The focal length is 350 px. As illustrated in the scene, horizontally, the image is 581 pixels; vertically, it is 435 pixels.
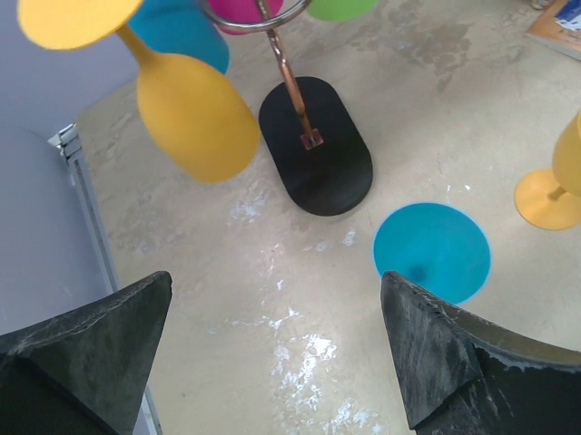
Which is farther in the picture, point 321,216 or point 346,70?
point 346,70

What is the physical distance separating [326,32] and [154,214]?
1.284ft

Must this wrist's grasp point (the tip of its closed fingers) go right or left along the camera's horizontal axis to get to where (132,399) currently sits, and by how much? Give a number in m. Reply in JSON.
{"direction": "left", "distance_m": 0.044}

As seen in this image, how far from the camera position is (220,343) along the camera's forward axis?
0.453m

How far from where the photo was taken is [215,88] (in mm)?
254

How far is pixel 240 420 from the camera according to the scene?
421 mm

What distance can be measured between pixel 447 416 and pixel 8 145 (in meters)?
0.705

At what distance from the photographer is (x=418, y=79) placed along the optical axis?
0.491 m

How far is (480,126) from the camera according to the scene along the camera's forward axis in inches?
17.73

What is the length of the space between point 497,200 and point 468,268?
180 mm

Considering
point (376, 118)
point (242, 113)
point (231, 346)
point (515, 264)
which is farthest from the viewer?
point (376, 118)

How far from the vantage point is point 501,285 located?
0.393 m

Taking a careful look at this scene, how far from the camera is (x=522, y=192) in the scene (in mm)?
414

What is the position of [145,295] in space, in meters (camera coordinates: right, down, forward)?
(-0.052, 0.026, 0.122)

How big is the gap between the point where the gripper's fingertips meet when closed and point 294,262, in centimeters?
31.3

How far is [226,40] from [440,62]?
35.2 cm

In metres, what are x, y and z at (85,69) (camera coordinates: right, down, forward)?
(-0.353, -0.255, 0.588)

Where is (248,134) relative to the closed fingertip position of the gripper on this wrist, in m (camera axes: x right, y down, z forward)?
(-0.031, -0.097, 0.149)

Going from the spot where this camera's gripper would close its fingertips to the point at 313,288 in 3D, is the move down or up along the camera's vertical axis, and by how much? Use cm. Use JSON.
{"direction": "down", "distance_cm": 6.1}

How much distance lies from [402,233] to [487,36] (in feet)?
1.187

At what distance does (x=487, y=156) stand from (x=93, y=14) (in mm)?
432

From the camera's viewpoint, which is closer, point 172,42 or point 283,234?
point 172,42

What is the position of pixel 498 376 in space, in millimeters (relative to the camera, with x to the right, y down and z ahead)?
(38, 29, 66)

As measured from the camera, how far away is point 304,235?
1.533 feet

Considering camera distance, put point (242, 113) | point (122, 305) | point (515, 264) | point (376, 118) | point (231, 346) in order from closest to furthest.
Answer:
point (122, 305) → point (242, 113) → point (515, 264) → point (231, 346) → point (376, 118)

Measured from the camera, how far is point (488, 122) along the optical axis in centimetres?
44.9

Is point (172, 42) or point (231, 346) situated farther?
point (231, 346)
